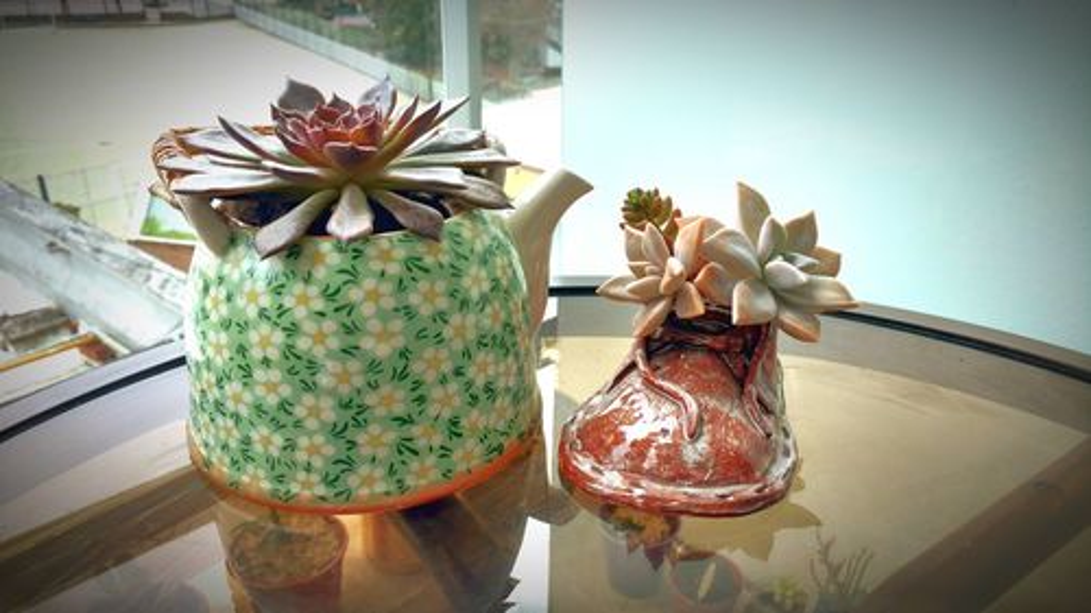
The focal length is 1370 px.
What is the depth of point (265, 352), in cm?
55.8
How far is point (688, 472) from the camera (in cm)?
57.9
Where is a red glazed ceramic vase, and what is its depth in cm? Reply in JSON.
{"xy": [688, 424], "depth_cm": 58.1}
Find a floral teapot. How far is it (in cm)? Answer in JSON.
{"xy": [358, 299], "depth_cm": 55.3}
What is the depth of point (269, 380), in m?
0.56
